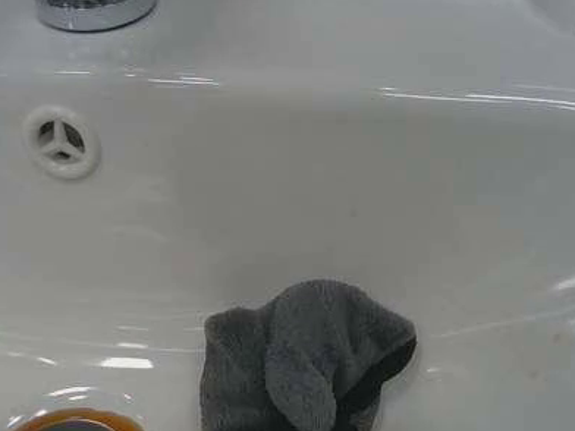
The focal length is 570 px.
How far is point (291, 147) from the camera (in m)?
0.21
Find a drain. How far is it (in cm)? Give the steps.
Position in the image: (62, 144)
Edges: (44, 108), (79, 177)
Span in the image = √((79 - 44)² + (177 - 108)²) = 77 px
Actual span ≈ 2.8 cm
Distance from the camera = focal length × actual span / span in the image = 570 × 2.8 / 77 = 20.7 cm
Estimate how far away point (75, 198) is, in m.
0.23
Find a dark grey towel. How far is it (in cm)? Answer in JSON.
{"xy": [297, 368], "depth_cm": 18.9}
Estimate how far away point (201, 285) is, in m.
0.24
